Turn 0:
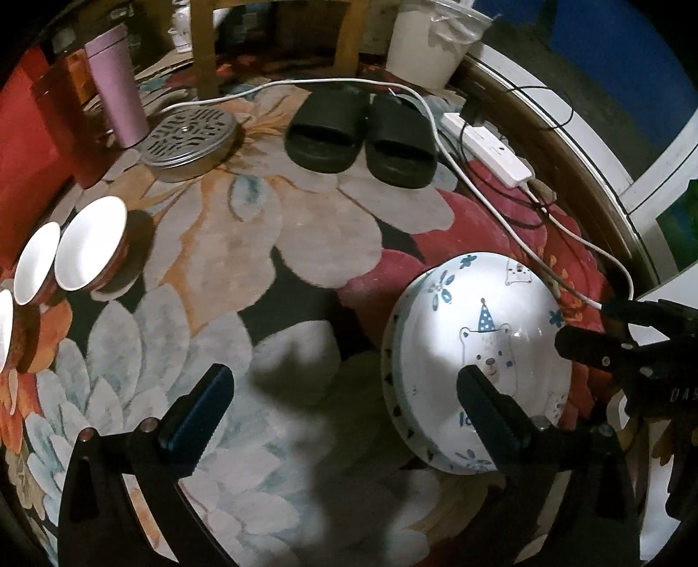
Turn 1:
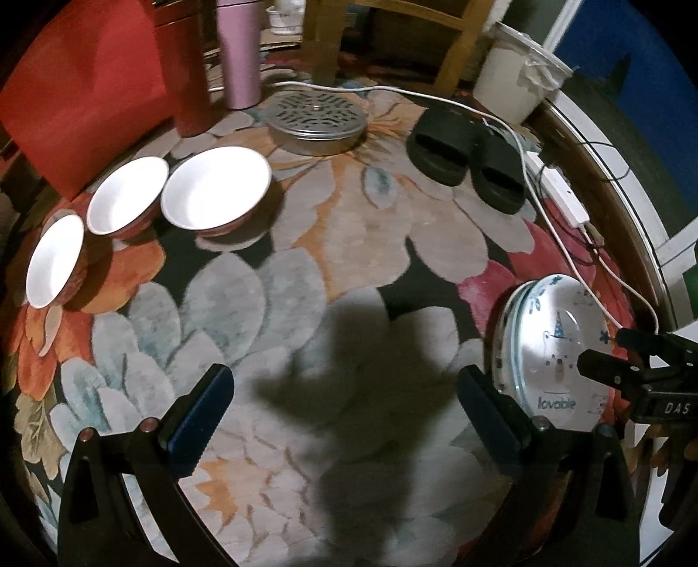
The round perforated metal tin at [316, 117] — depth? 0.296 m.
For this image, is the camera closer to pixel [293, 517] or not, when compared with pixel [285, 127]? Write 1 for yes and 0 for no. 1
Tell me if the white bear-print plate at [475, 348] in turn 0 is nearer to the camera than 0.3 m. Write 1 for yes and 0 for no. 1
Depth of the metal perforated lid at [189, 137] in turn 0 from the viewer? 0.253 m.
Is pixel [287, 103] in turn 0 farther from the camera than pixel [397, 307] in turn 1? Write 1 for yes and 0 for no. 1
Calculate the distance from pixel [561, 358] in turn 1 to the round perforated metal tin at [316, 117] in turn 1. 0.421 m.
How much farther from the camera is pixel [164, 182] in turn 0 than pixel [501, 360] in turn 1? 0.053 m.
